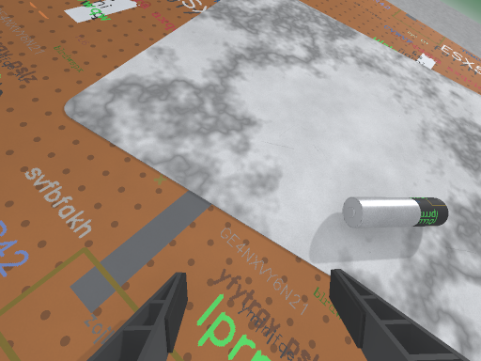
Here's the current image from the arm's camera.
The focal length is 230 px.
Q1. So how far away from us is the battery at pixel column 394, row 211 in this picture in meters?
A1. That's 0.154 m.

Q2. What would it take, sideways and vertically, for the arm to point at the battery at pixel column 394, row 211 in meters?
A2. 0.093 m to the right and 0.025 m up.

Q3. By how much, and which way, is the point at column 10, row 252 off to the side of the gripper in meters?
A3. That's 0.125 m to the left.

